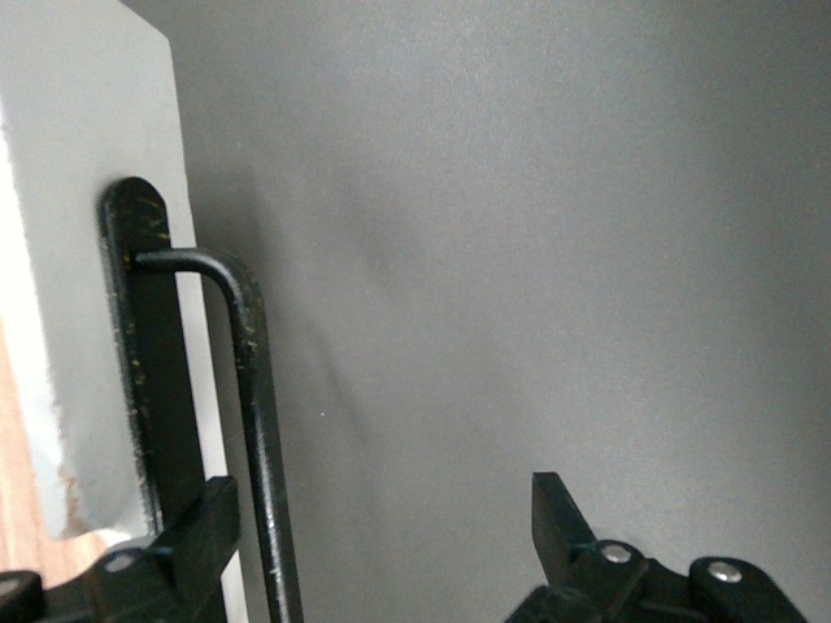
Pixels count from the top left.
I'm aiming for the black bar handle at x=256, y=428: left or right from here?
Left, as far as I can tell.
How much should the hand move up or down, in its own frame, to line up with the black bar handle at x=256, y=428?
Approximately 33 mm up.
